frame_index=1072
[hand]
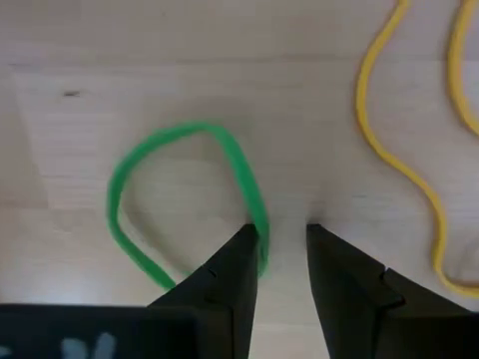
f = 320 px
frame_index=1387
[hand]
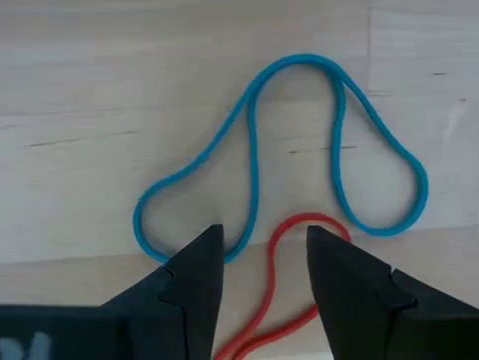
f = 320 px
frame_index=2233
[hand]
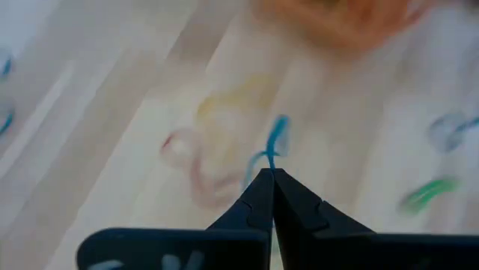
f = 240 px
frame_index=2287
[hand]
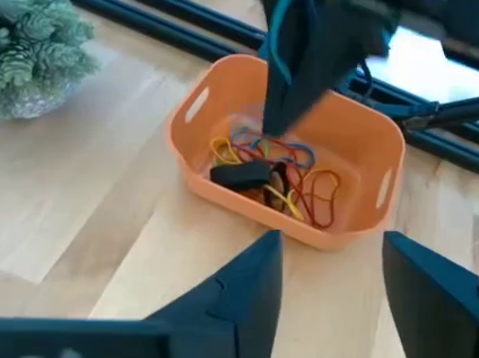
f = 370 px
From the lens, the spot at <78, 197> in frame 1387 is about 4 inches away.
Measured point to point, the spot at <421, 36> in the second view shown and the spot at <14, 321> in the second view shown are 5 inches apart.
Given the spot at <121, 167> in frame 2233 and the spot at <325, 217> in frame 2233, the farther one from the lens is the spot at <121, 167> in frame 2233.
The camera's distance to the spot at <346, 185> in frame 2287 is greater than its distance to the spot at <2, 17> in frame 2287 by 4 inches.
